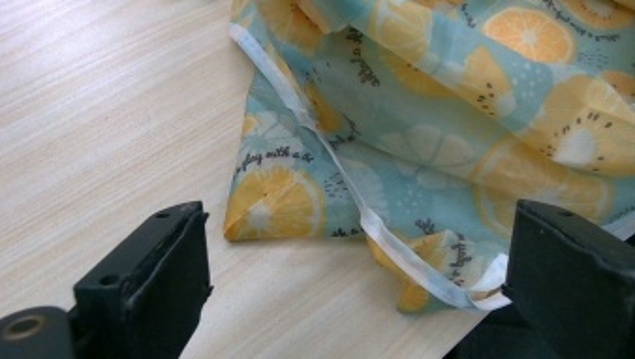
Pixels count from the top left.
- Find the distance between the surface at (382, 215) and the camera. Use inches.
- Maybe 6.8 inches.
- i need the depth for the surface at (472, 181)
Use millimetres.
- Maybe 162 millimetres.
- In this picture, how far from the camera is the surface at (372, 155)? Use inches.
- 7.1 inches from the camera.
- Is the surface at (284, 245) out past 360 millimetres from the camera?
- No.
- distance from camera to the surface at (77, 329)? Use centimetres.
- It's about 6.5 centimetres away.
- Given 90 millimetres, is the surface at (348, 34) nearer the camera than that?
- No.
